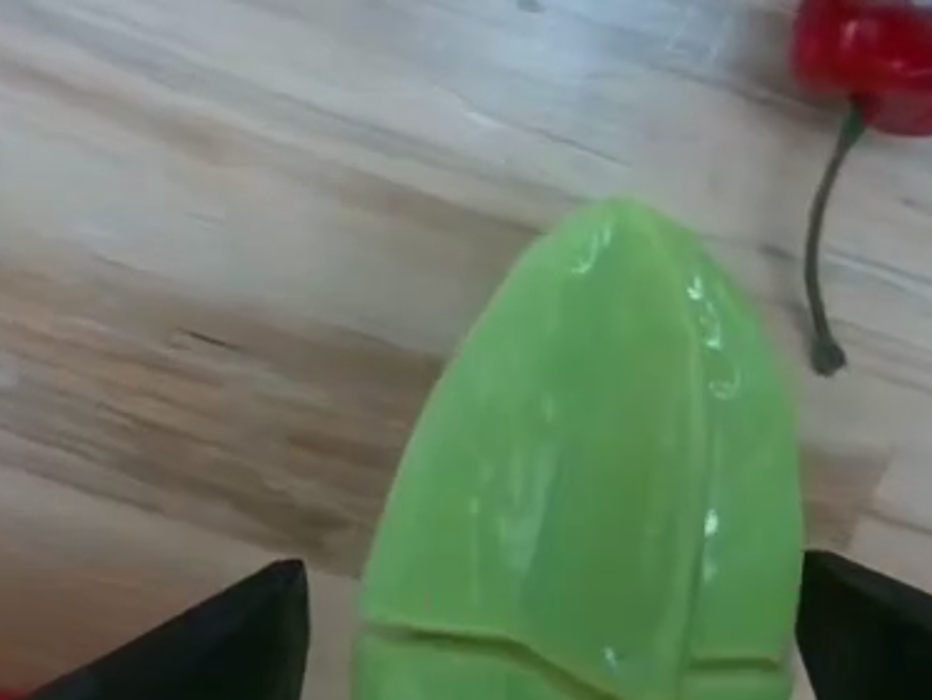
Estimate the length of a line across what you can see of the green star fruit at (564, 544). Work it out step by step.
Physical span ≈ 4.7 cm
Opposite edges: (379, 527), (799, 567)
Span in pixels = √((799 − 379)² + (567 − 527)²) = 422 px
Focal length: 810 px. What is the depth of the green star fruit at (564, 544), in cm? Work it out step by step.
Depth = focal length × physical span / span in pixels = 810 × 4.7 / 422 = 9.0 cm
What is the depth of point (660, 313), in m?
0.083
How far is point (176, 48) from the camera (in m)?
0.099
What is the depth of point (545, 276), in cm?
8.7
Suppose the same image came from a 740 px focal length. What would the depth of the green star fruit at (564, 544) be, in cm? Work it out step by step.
Depth = focal length × physical span / span in pixels = 740 × 4.7 / 422 = 8.2 cm
